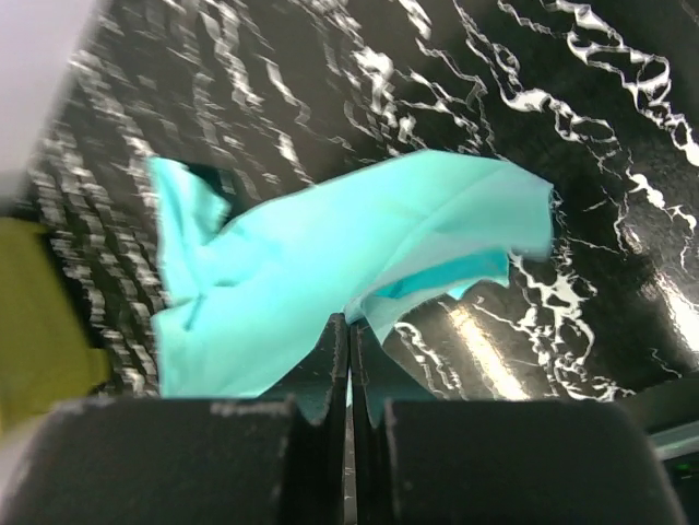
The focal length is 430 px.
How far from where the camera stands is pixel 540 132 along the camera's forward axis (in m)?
0.327

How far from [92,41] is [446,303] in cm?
59.6

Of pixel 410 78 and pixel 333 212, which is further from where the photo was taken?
pixel 333 212

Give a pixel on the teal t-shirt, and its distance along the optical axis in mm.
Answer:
(328, 252), 426 mm

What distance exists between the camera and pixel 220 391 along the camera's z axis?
527mm

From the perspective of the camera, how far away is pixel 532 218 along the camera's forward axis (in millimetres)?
333

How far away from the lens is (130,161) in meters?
0.591

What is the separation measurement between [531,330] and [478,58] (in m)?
0.226

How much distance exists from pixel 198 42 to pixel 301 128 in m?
0.179

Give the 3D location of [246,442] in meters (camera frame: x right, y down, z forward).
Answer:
(-0.008, 0.013, 0.032)

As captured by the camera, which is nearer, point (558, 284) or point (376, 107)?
point (558, 284)

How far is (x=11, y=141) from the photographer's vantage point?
2.200ft

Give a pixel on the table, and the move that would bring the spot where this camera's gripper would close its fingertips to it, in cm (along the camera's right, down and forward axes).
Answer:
(547, 111), offset (14.9, -13.8, 17.2)

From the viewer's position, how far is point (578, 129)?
1.028 feet

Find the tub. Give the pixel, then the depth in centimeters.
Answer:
[37, 318], 66.8 centimeters

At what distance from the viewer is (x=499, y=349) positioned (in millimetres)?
376

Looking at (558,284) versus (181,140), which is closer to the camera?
(558,284)

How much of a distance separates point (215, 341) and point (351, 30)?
37.8 cm

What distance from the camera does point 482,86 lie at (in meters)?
0.342

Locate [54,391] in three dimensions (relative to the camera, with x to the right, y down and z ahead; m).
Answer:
(-0.461, 0.190, 0.650)
